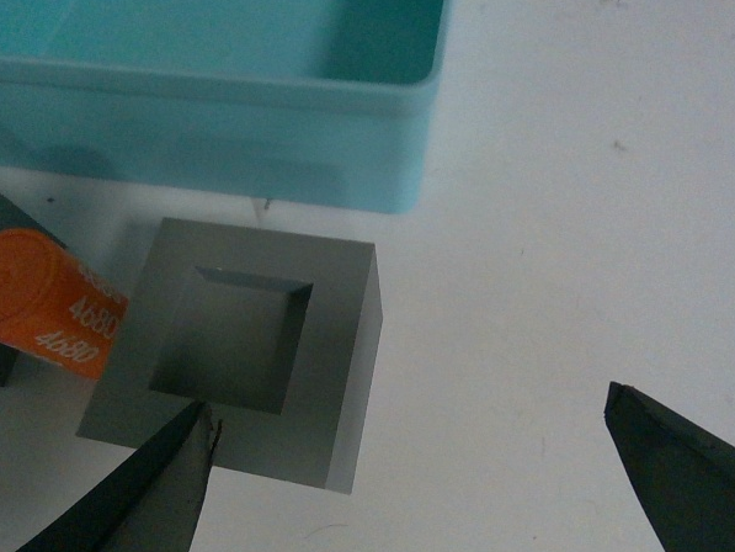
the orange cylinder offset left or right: left by 5 inches
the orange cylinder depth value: 7 inches
